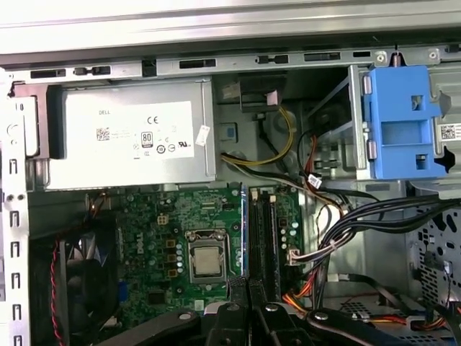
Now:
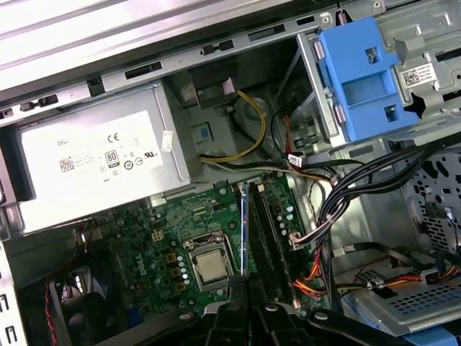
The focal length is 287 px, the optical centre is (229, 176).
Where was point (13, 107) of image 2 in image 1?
[67, 69]
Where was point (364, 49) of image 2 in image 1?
[410, 95]
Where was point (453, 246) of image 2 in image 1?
[443, 299]
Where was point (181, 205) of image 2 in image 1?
[192, 196]
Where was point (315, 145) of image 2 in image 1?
[333, 170]
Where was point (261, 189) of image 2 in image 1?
[272, 200]
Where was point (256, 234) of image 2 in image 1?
[256, 241]
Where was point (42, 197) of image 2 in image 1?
[72, 159]
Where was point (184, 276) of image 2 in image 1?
[179, 264]
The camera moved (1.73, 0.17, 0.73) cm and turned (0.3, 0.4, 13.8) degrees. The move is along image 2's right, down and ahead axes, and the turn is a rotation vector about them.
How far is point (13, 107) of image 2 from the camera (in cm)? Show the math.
Same point in image 1: (67, 69)
Lens distortion: small
With the camera's turn undone = (67, 69) rotated by (-0.3, -0.4, -13.8) degrees = (44, 112)
Shift in x = 44 - 13 = 31 px
Pixels from centre = 44 - 229 = -185 px
Depth = (focal length * move right - pixels from centre * move ahead) / shift = (287 * 1.73 - (-185) * 0.73) / 31 = (496.51 - (-135.05)) / 31 = 631.56 / 31 = 20.4 cm
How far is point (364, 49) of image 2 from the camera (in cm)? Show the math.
Same point in image 1: (410, 95)
Lens distortion: small
With the camera's turn undone = (410, 95) rotated by (-0.3, -0.4, -13.8) degrees = (383, 57)
Shift in x = 383 - 364 = 19 px
Pixels from centre = 383 - 229 = 154 px
Depth = (focal length * move right - pixels from centre * move ahead) / shift = (287 * 1.73 - 154 * 0.73) / 19 = (496.51 - 112.42) / 19 = 384.09 / 19 = 20.2 cm
